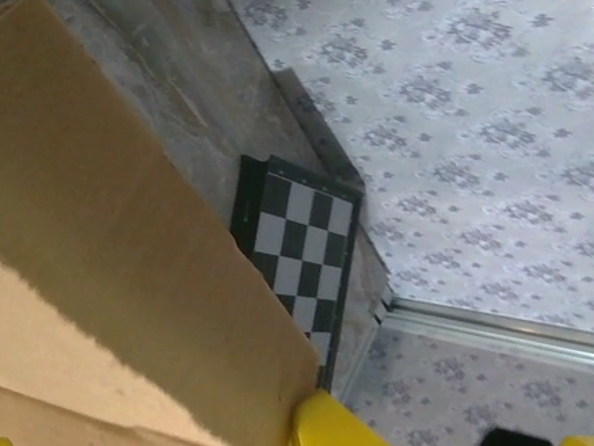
How far into the scene is the surface at (149, 167), counting from the camera, in centimetres? -> 14.4 cm
Please tell me the depth of the black-and-white checkerboard panel at pixel (299, 254) as seen from the camera. [centimetres] -> 60.2 cm
How far is the surface at (183, 57) located from the black-and-white checkerboard panel at pixel (299, 254), in centimetres? -> 24.3 cm
Depth of the surface at (284, 0) from the viewer, in centimetres? -> 51.1 cm
